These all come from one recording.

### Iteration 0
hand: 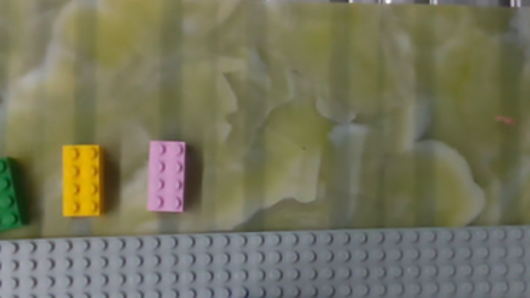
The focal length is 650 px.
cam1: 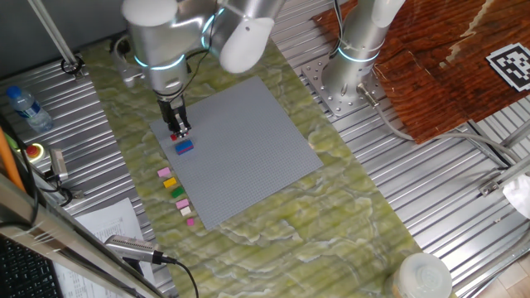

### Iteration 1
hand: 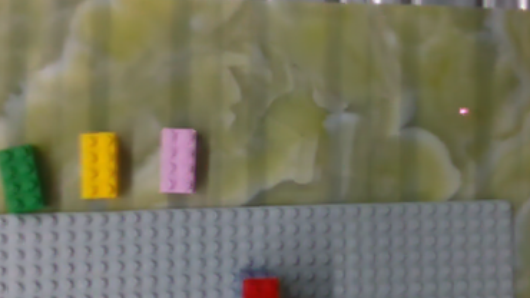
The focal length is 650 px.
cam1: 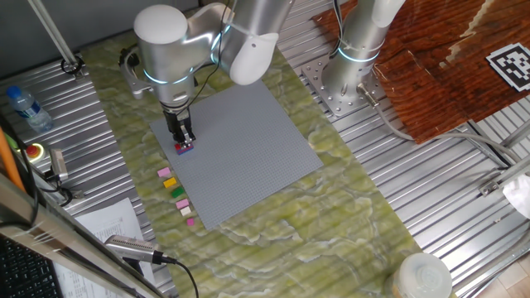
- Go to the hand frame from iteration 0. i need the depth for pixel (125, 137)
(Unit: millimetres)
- 299 millimetres
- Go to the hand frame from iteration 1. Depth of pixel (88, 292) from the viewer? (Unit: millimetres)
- 316 millimetres
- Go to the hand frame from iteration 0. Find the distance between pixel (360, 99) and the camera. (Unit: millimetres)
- 303 millimetres
